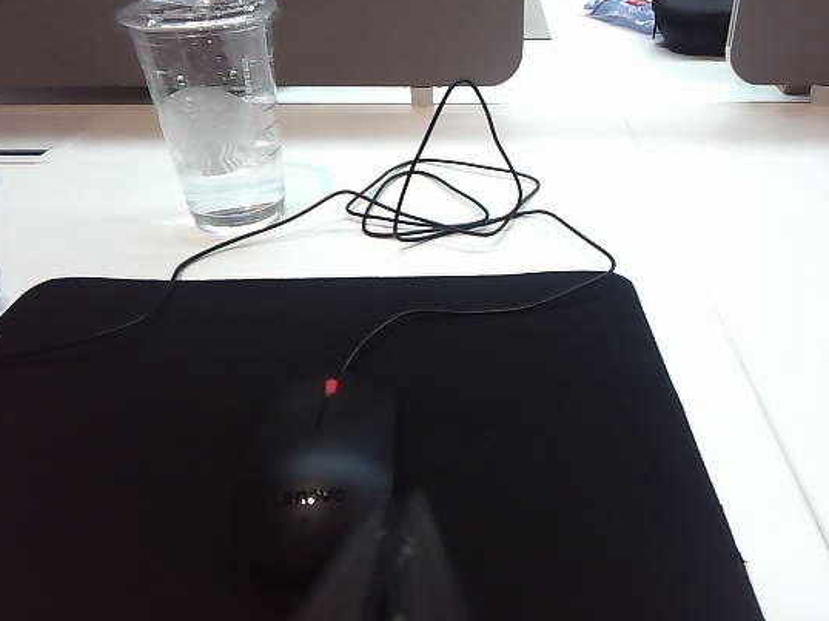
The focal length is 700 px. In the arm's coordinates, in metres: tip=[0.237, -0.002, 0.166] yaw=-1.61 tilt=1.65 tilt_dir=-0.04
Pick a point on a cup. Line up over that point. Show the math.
Cup: pixel (201, 34)
Spot straight below the gripper: below the image
Offset right in the image ≈ -0.151 m
Offset up in the image ≈ 0.347 m
Image right, in the arm's axes = (cos(yaw), sin(yaw)) = (cos(-1.61), sin(-1.61)) = (-0.039, -0.999)
Image up, in the arm's axes = (-sin(yaw), cos(yaw)) = (0.999, -0.039)
Move = offset right × image right + offset up × image up = -0.151 × (-0.039, -0.999) + 0.347 × (0.999, -0.039) = (0.353, 0.137) m
Goal = tip + move = (0.237, -0.002) + (0.353, 0.137) = (0.590, 0.135) m
Distance to move = √(0.353² + 0.137²) = 0.379 m
Lined up before the move (within 0.02 m)? 0.379 ≥ 0.02, so no
